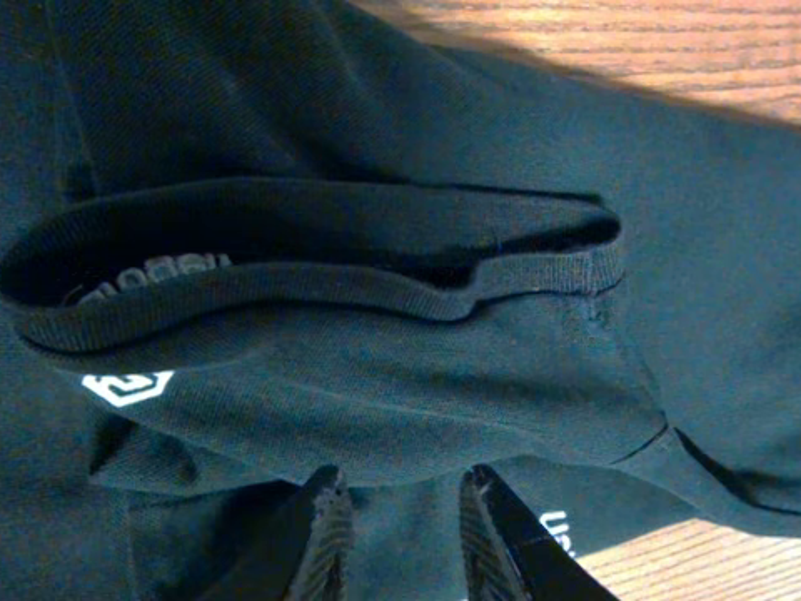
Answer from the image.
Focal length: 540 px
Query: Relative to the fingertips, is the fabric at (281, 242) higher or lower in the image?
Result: higher
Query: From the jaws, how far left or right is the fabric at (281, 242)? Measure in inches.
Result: left by 1.3 inches
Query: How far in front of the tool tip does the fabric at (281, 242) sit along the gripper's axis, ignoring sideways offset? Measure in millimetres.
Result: 65 millimetres
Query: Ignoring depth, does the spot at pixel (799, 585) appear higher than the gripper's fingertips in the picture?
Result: no
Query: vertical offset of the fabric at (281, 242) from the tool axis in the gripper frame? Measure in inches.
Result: up by 0.9 inches
